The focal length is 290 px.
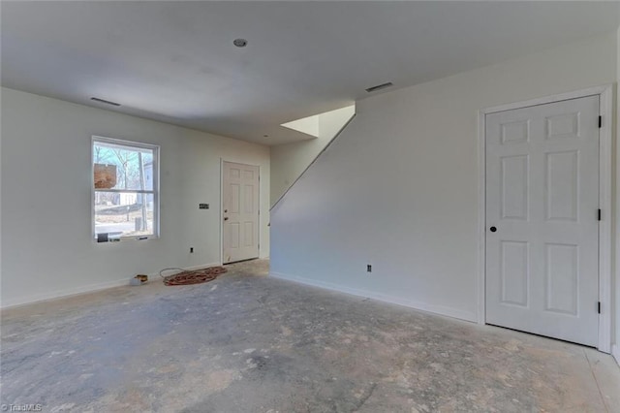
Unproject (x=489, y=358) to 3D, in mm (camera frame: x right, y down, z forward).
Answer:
(1412, 1191, 2291)

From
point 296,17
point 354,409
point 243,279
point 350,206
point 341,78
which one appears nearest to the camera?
point 354,409

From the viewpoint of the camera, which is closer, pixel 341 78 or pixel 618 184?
pixel 618 184

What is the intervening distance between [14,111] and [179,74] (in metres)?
2.26

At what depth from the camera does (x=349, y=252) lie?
403cm

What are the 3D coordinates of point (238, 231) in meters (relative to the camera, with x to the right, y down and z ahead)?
(-1.52, 0.53, 6.21)

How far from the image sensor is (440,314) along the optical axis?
10.5ft

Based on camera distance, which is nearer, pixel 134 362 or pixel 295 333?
pixel 134 362

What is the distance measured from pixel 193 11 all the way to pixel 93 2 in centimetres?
64

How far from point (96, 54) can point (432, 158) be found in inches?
137

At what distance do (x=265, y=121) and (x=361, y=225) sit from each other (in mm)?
2368

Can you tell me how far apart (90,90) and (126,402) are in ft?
11.3

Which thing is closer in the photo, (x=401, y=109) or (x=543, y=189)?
(x=543, y=189)

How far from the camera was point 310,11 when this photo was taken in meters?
2.06

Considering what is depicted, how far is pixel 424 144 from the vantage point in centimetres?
334

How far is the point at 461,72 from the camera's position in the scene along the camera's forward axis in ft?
10.0

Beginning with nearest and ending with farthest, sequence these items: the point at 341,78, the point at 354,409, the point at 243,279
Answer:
the point at 354,409, the point at 341,78, the point at 243,279

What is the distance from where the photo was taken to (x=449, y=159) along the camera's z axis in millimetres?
3186

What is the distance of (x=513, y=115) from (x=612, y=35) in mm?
832

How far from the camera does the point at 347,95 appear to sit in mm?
3691

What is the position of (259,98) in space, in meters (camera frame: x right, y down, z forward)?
(-0.66, -1.39, 3.76)

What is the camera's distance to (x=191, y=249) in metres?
5.36

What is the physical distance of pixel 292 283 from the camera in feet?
14.8
